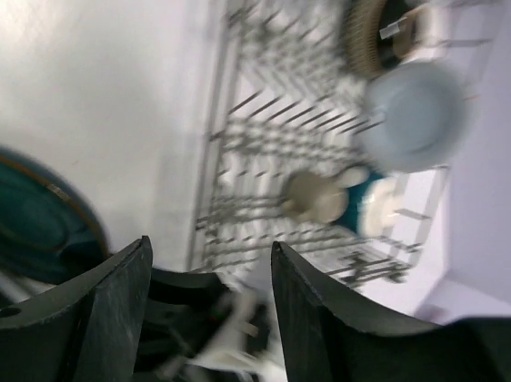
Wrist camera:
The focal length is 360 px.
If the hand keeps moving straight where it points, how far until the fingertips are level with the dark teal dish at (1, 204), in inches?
3 in
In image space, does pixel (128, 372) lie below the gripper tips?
yep
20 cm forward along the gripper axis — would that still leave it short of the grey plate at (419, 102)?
yep
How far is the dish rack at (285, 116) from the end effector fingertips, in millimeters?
325 mm
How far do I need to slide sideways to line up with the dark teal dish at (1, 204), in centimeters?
left 16 cm
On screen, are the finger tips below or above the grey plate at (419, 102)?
below
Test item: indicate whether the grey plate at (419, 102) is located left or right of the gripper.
right
